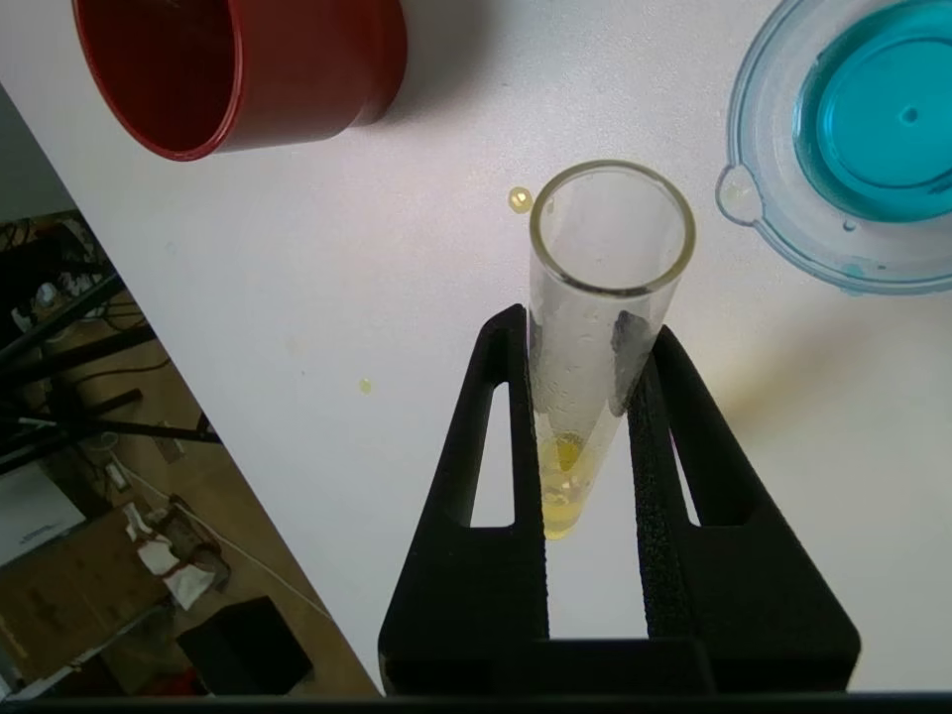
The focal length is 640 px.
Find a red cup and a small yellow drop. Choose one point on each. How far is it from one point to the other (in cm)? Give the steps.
Red cup: pixel (240, 95), depth ≈ 19.6 cm
Small yellow drop: pixel (518, 196), depth ≈ 26.5 cm
Offset across the image ≈ 8.6 cm
Depth offset = 26.5 − 19.6 = 6.9 cm
Straight-line distance = √(offset across the image² + depth offset²) = √(8.6² + 6.9²) = 11.0 cm
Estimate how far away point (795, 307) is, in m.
0.23
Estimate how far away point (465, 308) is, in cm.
29.6
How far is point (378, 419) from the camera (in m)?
0.35
